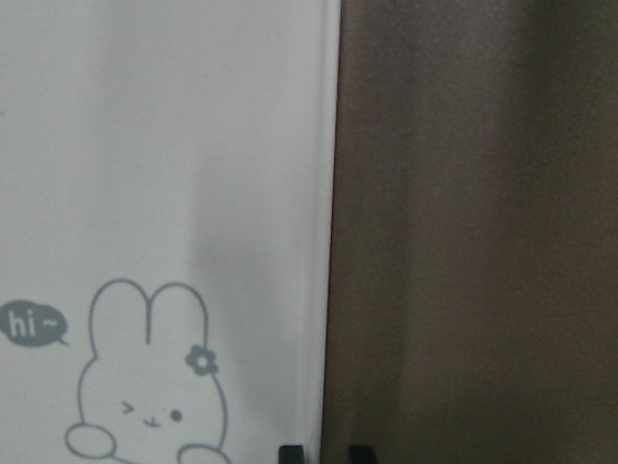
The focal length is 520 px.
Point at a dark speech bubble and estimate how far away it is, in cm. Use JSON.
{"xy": [31, 323], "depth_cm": 17.8}
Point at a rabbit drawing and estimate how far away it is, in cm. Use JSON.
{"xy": [149, 386], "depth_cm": 16.9}
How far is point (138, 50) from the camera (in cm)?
16.4
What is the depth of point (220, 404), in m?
0.164
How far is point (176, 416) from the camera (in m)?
0.167
